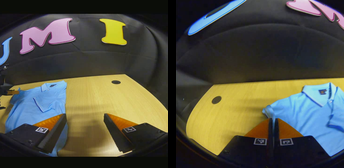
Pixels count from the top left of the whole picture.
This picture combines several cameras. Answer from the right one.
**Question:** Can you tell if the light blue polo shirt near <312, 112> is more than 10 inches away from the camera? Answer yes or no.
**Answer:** no

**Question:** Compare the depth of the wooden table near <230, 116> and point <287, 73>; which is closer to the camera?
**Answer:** the wooden table near <230, 116>

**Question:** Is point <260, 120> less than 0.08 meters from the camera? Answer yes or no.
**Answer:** no

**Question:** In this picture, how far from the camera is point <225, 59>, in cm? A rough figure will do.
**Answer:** 25 centimeters

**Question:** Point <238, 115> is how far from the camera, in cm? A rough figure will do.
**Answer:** 20 centimeters

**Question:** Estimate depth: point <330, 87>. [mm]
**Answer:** 217 millimeters

